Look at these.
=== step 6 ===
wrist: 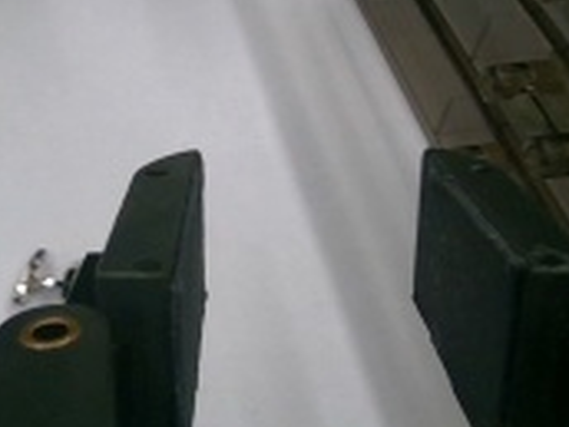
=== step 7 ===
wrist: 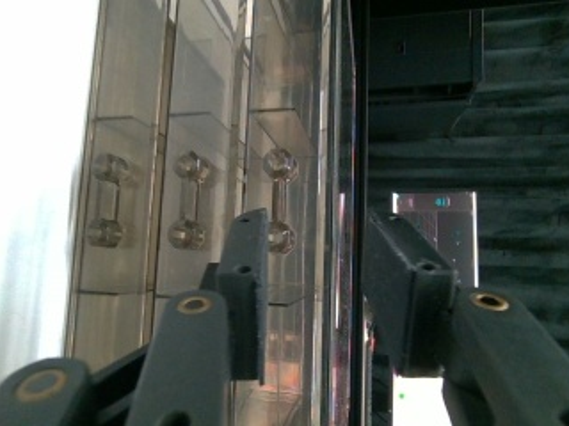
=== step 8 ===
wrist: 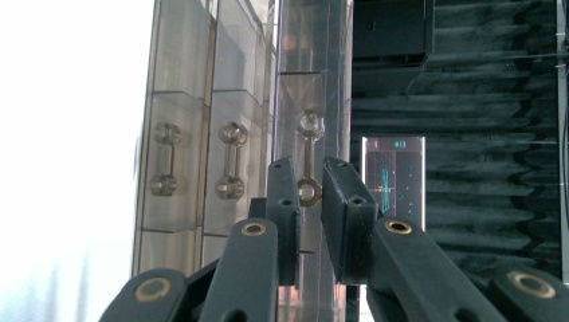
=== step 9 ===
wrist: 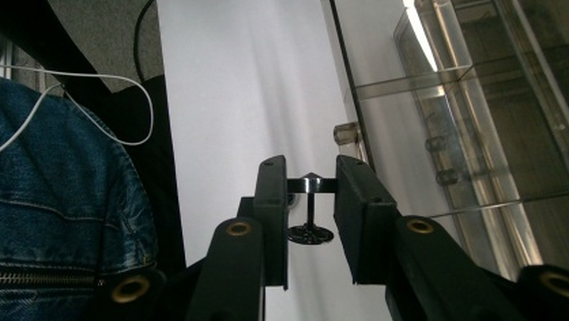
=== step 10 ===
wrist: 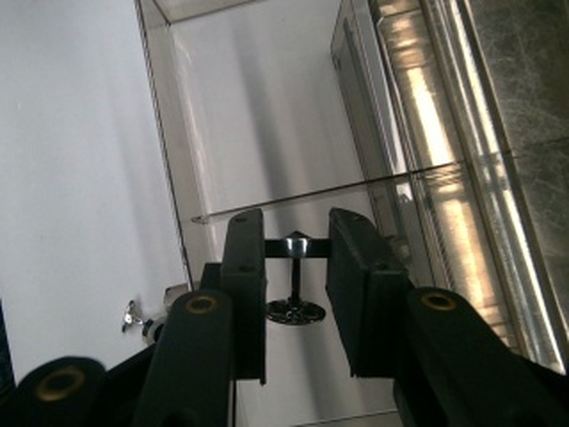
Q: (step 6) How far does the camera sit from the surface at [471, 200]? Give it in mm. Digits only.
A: 86
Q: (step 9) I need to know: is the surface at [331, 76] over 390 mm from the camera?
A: no
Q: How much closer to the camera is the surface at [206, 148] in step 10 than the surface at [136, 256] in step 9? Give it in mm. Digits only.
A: 74
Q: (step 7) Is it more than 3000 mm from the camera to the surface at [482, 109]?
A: no
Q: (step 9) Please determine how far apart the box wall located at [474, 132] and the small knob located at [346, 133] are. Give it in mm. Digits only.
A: 87
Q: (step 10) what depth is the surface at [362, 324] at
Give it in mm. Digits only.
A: 78
